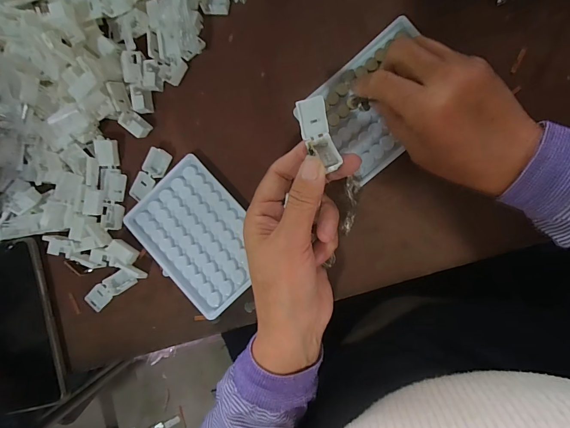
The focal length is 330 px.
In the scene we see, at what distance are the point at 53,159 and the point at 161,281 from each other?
0.504 feet

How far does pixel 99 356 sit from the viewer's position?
0.332 metres

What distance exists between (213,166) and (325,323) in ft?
0.576

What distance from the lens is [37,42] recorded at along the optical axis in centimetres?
28.1

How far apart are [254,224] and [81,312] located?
226 mm

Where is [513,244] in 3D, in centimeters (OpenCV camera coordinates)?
(19.6, 2.6, 28.4)

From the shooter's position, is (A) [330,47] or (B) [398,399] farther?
(A) [330,47]

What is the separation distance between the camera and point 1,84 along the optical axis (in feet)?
0.914

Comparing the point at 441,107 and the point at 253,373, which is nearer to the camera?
the point at 441,107

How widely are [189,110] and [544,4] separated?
33.2 centimetres

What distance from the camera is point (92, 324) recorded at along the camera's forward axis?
1.096ft

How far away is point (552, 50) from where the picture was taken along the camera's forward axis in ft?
0.941

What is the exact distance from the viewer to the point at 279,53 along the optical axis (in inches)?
12.46

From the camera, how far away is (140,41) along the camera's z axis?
32.1cm

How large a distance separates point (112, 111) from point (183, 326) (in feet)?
0.726

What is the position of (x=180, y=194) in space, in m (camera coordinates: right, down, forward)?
(-0.101, -0.019, 0.320)

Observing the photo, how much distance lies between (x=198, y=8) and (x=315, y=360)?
33.6 centimetres

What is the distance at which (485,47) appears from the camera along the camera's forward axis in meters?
0.298

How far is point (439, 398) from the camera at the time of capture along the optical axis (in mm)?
235

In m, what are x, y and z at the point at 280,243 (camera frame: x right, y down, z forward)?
(-0.003, 0.020, 0.224)
